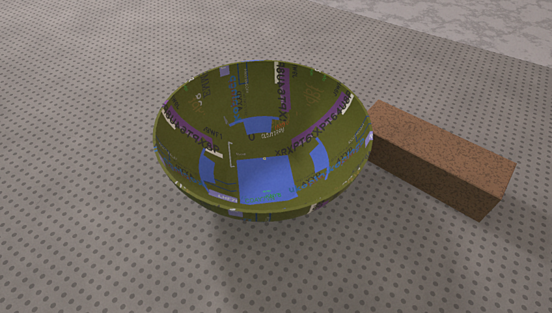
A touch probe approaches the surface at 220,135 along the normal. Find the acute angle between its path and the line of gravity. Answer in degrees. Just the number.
47
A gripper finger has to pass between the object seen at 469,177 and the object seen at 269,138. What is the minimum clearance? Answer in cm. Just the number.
1.9
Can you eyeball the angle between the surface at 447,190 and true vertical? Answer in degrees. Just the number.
0
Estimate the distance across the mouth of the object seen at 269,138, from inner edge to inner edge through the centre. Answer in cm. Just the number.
15.6
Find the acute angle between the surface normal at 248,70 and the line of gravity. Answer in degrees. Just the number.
77
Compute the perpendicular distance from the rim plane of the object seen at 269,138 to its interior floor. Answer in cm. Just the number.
6.6
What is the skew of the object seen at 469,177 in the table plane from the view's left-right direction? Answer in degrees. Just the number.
40
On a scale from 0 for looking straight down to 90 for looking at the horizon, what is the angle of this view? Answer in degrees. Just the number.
41
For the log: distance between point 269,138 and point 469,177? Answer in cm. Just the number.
17.2
